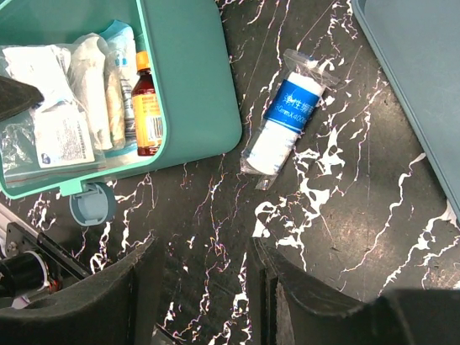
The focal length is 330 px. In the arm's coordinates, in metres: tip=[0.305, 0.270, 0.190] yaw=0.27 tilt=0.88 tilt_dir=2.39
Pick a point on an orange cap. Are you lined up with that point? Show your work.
Orange cap: pixel (140, 61)
Where the gripper would land if lowered vertically: (312, 198)
Gap right in the image ≈ -0.156 m
Gap up in the image ≈ 0.125 m
Image right, in the arm's axes = (cos(yaw), sin(yaw)) = (cos(0.27), sin(0.27)) = (0.964, 0.267)
Image up, in the arm's axes = (-sin(yaw), cos(yaw)) = (-0.267, 0.964)
Move = gap right × image right + gap up × image up = -0.156 × (0.964, 0.267) + 0.125 × (-0.267, 0.964) = (-0.184, 0.079) m
Goal = tip + move = (0.305, 0.270) + (-0.184, 0.079) = (0.121, 0.349) m
Distance to move = √((-0.184)² + 0.079²) = 0.200 m
Lined up (within 0.02 m)? 0.200 ≥ 0.02, so no
